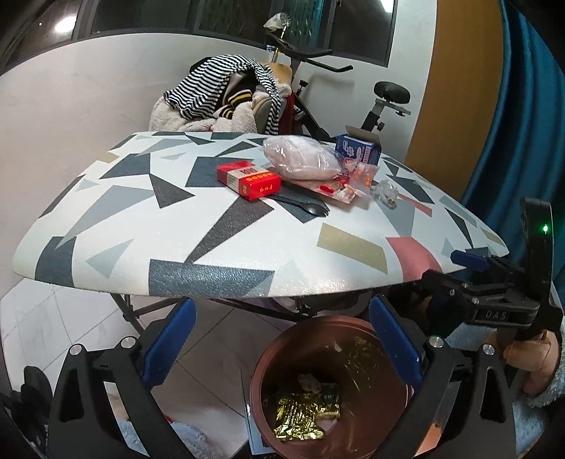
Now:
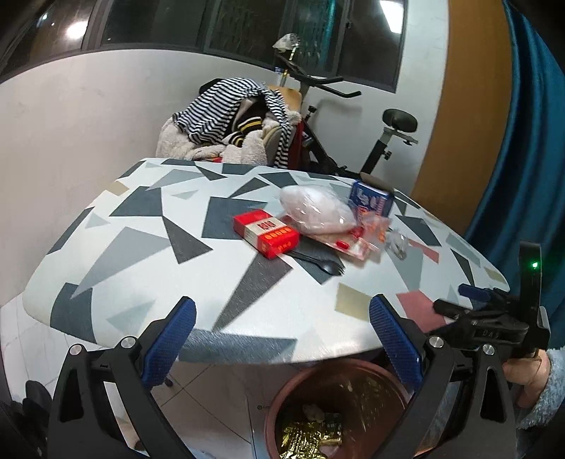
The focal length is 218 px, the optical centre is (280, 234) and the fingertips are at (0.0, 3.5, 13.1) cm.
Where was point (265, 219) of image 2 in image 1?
[248, 167]
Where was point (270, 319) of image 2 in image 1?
[247, 252]
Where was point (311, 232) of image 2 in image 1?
[294, 177]
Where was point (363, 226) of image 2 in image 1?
[349, 174]
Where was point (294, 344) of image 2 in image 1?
[271, 276]
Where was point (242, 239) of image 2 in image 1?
[225, 186]
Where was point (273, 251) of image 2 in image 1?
[254, 195]
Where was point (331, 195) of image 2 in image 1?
[314, 143]
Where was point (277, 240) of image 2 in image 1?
[257, 182]
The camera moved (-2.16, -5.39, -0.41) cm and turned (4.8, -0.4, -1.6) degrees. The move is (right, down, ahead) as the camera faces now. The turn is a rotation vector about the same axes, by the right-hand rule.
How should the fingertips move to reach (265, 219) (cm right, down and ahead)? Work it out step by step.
Same point in image 1: (248, 167)
Lens distortion: too large to triangulate
Estimated depth ≈ 33.0 cm
Right of the camera = (x − centre x) × depth / focal length = (265 − 280) × 33.0 / 218 = -2.3 cm
Down from the camera = (y − centre y) × depth / focal length = (219 − 234) × 33.0 / 218 = -2.3 cm
Offset = (right, down, depth) − fingertips = (-2.3, -2.3, 33.0) − (0.0, 3.5, 13.1) = (-2.3, -5.8, 19.9) cm
Would the fingertips close on that exact spot? no
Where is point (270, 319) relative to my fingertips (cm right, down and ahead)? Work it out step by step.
Same point in image 1: (247, 252)
Lens distortion: too large to triangulate
Estimated depth ≈ 21.4 cm
Right of the camera ≈ -1.1 cm
Down from the camera ≈ 8.7 cm
Offset = (right, down, depth) − fingertips = (-1.1, 8.7, 21.4) − (0.0, 3.5, 13.1) = (-1.1, 5.2, 8.3) cm
Would the fingertips close on that exact spot? no
